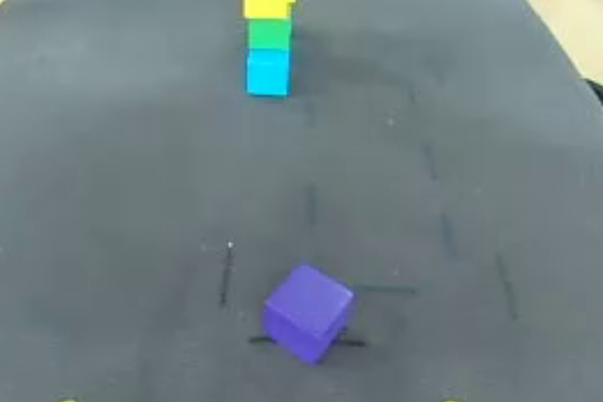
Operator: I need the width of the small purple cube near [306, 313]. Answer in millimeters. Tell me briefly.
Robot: The real-world width of the small purple cube near [306, 313] is close to 34 mm.
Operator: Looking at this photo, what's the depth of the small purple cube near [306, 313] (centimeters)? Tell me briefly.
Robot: The camera is separated from the small purple cube near [306, 313] by 21.2 cm.
